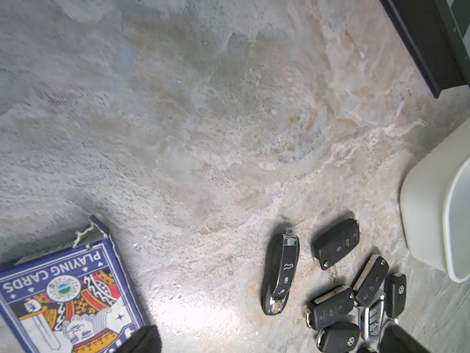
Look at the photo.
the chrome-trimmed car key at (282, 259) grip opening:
2.8 cm
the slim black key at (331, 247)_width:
3.3 cm
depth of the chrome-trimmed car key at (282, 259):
20.8 cm
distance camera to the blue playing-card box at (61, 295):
13.2 cm
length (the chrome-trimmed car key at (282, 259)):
8.0 cm
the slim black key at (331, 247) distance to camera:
23.9 cm
